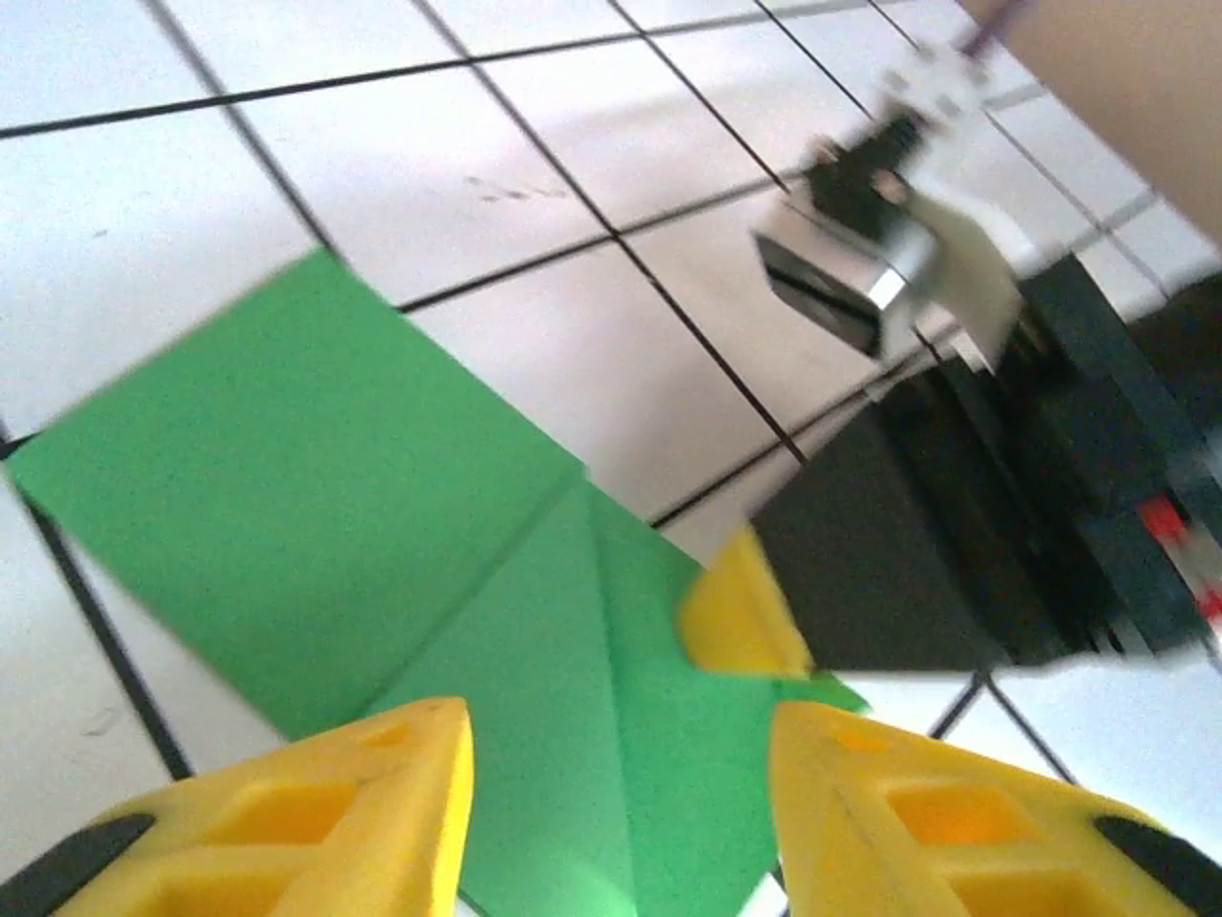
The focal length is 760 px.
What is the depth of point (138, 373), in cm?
19.8
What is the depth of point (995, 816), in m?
0.07
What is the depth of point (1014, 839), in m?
0.07
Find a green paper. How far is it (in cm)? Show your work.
Position in the image: (302, 486)
Endpoints: (159, 615), (417, 333)
Apparent size = sqrt((417 - 159)^2 + (615 - 333)^2) = 382 px
Physical size ≈ 10.5 cm
Distance = focal length * physical size / apparent size = 760 * 10.5 / 382 = 20.9 cm
